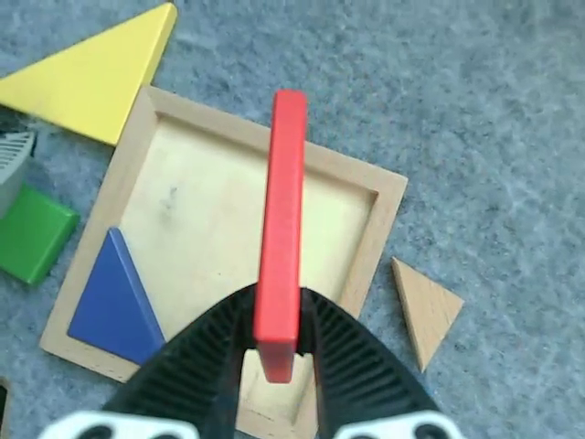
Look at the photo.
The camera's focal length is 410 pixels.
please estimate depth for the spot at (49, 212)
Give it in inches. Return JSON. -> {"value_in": 6.9}
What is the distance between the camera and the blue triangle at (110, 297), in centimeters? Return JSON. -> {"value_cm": 16.9}
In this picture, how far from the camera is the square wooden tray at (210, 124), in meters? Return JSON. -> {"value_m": 0.177}
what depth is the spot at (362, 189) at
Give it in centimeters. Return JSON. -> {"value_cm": 17.4}
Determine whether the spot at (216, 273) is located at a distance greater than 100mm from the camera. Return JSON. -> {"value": true}
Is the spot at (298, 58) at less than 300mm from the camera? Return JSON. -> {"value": true}
